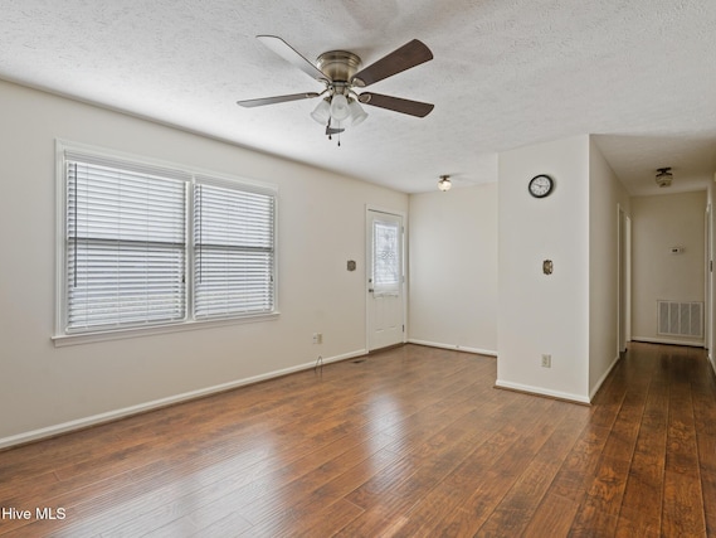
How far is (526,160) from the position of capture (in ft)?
12.8

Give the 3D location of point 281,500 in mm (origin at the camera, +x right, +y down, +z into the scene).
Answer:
(-408, 1229, 2103)

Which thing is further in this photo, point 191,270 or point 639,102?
point 191,270

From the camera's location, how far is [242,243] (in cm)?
406

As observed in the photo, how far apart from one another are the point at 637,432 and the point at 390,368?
2526 mm

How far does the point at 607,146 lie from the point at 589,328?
1779mm

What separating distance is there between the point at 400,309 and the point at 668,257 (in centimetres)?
436

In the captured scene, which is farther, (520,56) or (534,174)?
(534,174)

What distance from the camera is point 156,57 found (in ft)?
7.53

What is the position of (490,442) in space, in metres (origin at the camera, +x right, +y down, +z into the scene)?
(0.93, 1.22, 2.81)

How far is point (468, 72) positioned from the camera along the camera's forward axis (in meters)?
2.46

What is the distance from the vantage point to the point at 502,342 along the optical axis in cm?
408

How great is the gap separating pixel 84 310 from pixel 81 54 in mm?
1759

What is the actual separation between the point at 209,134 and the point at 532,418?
12.3 feet

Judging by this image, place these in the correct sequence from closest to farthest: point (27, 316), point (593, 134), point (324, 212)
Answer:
point (27, 316) → point (593, 134) → point (324, 212)

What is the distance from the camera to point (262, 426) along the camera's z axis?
10.0 ft

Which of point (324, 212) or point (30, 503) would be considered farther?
point (324, 212)

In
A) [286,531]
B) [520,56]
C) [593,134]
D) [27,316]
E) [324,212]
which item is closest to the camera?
[286,531]

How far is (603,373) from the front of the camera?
4288 mm

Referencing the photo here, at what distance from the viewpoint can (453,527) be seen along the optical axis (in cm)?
189

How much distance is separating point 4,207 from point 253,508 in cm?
253

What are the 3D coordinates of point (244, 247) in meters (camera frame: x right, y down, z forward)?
(-1.17, -0.22, 4.07)

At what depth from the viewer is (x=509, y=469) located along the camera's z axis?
244 cm
